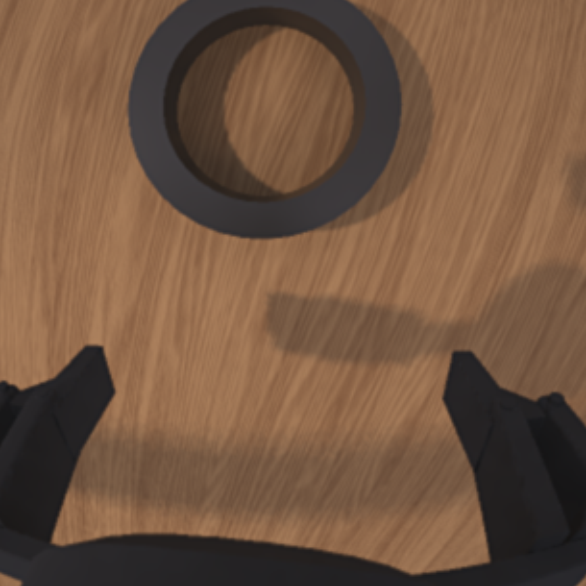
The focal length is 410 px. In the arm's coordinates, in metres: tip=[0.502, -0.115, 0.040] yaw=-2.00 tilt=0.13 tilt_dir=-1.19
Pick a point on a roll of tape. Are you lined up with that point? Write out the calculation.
Roll of tape: at (233, 16)
Going straight down, the gripper lands at: (271, 297)
Gap right in the picture ≈ -0.015 m
Gap up in the picture ≈ 0.121 m
Picture right, in the arm's axes = (cos(yaw), sin(yaw)) = (cos(-2.00), sin(-2.00)) = (-0.416, -0.909)
Picture up, in the arm's axes = (-sin(yaw), cos(yaw)) = (0.909, -0.416)
Move = gap right * picture right + gap up * picture up = -0.015 * (-0.416, -0.909) + 0.121 * (0.909, -0.416) = (0.116, -0.037) m
New position = tip + move = (0.502, -0.115) + (0.116, -0.037) = (0.618, -0.152) m
Length of the move = sqrt(0.116^2 + (-0.037)^2) = 0.122 m
Lined up (within 0.02 m)? 0.122 >= 0.02, so no
